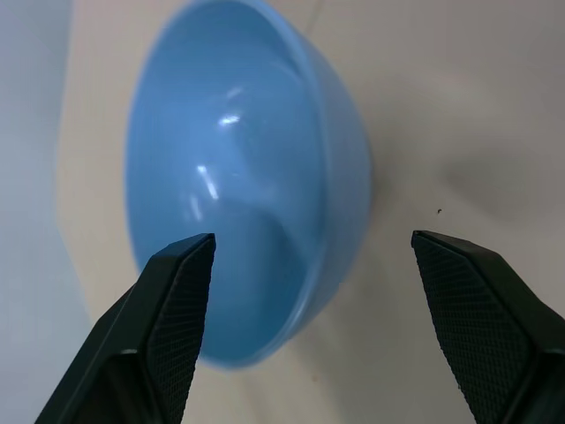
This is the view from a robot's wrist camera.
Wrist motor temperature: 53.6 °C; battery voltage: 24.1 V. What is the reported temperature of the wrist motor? The wrist motor temperature is reported as 53.6 °C.
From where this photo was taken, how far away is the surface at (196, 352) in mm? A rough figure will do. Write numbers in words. Eighty-three millimetres
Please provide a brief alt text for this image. A glossy blue bowl rests on a pale surface, between the black fingers of a gripper.
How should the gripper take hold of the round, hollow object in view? Gently, by its rim.
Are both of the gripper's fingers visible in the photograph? Yes, both of the gripper's fingers are visible.
